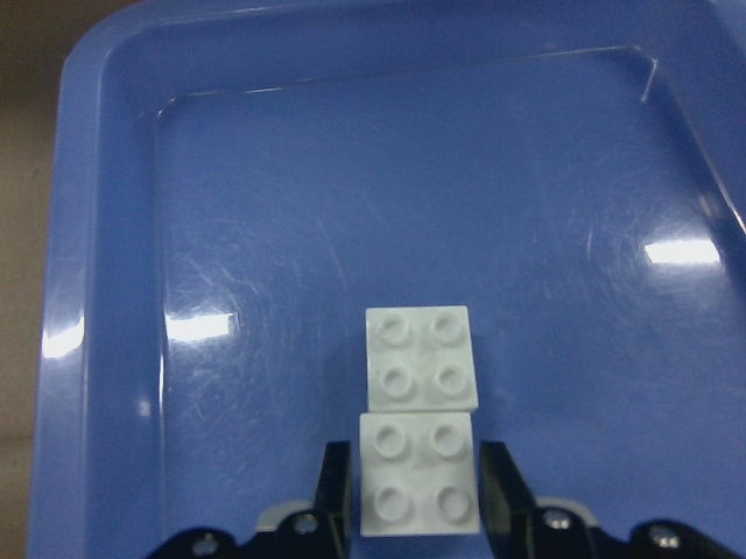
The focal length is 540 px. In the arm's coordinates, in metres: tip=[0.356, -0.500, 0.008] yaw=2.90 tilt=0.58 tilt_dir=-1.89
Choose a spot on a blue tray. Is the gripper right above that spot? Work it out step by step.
Blue tray: at (105, 291)
Spot straight below the gripper: (415, 474)
Gap right in the picture: about -0.096 m
Gap up in the picture: about 0.054 m
Picture right, in the arm's axes = (cos(yaw), sin(yaw)) = (cos(2.90), sin(2.90)) = (-0.971, 0.239)
Picture up, in the arm's axes = (-sin(yaw), cos(yaw)) = (-0.239, -0.971)
Move = gap right * picture right + gap up * picture up = -0.096 * (-0.971, 0.239) + 0.054 * (-0.239, -0.971) = (0.080, -0.075) m
Goal = tip + move = (0.356, -0.500) + (0.080, -0.075) = (0.436, -0.575) m
Length of the move = sqrt(0.080^2 + (-0.075)^2) = 0.110 m
Lined up (within 0.02 m)? 0.110 >= 0.02, so no
